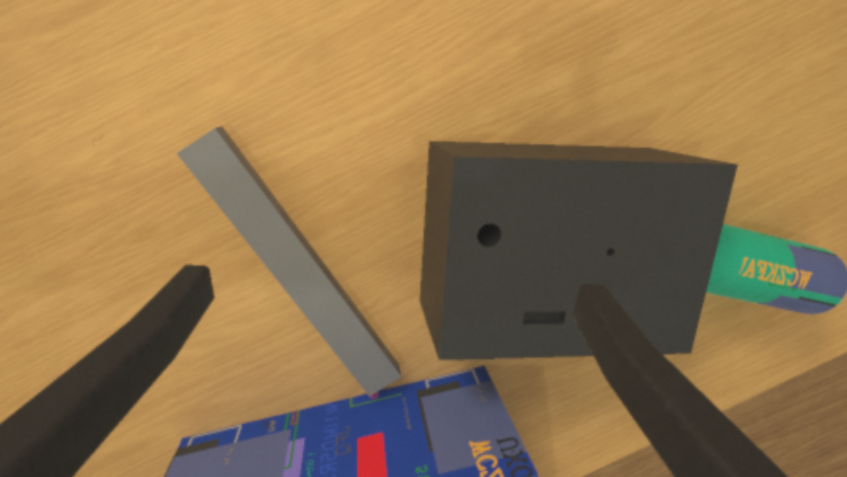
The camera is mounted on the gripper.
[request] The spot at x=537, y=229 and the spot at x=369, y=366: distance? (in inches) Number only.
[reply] 6.7
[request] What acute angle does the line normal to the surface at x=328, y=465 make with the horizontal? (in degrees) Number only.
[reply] 0
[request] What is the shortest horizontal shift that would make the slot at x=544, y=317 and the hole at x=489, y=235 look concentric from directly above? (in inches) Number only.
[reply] 2.6
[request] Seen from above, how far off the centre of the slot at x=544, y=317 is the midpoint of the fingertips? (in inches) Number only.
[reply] 5.3
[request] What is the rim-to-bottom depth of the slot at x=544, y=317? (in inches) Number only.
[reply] 0.2
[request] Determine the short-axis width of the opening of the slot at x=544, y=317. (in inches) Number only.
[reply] 0.3
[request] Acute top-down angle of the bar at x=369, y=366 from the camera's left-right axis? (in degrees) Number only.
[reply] 59
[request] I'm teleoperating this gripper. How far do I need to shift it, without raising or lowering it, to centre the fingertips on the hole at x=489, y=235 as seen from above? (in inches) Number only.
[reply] 2.9
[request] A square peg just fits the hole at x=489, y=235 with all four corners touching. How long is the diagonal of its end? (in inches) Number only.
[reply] 0.6
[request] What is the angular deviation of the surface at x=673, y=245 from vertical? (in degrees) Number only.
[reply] 90
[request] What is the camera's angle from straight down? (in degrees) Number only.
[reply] 21
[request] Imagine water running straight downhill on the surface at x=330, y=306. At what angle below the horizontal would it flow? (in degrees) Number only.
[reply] 0
